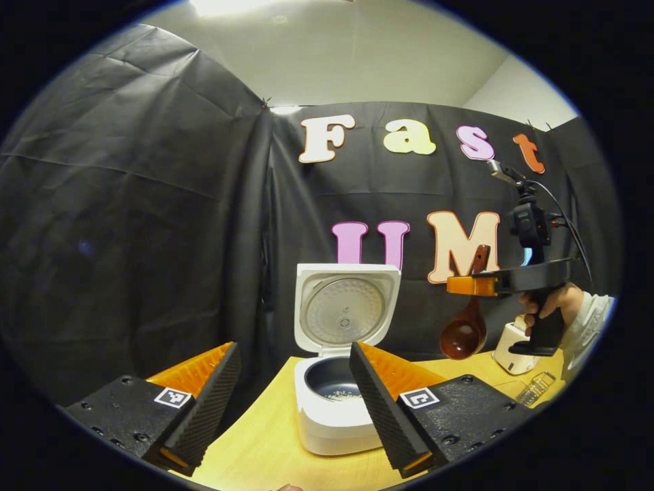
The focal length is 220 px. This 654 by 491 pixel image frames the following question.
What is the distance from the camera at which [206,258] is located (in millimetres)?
570

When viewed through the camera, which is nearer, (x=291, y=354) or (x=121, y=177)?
(x=121, y=177)

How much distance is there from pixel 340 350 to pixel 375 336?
3.90 inches

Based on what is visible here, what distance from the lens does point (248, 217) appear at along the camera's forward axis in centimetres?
80.8

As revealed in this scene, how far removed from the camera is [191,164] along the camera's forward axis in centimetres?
48.9

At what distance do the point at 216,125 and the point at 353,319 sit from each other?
817 mm

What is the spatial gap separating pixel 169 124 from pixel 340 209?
73.8 cm

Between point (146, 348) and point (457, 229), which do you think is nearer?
point (146, 348)

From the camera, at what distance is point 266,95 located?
0.994 meters

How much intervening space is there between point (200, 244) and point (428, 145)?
1013mm

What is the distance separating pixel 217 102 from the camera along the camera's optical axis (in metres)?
0.563

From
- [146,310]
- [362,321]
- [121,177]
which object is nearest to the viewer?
[121,177]

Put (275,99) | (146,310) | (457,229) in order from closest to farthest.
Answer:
(146,310) → (457,229) → (275,99)

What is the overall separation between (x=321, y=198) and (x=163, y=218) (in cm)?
66.6

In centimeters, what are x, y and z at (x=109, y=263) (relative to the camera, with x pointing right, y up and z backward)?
(-41.7, -4.0, -26.2)

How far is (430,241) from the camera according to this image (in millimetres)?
784

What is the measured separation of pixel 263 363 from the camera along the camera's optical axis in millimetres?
818

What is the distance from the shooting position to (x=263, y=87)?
3.132 feet

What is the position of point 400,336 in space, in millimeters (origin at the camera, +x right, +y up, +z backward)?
(317, -419, -794)

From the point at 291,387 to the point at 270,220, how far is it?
744mm

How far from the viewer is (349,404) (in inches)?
10.64

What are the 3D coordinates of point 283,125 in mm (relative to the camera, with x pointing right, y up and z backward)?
(-219, 756, -1025)

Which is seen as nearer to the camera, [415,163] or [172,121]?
[172,121]
